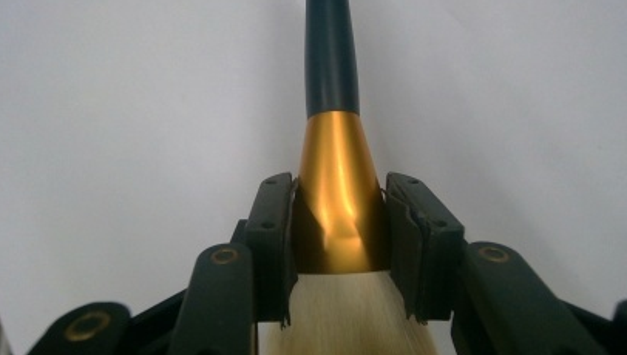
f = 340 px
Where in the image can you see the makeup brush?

x=335, y=185

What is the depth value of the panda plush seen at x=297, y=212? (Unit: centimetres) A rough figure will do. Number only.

not in the image

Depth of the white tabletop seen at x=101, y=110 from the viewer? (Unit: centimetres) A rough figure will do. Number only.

16

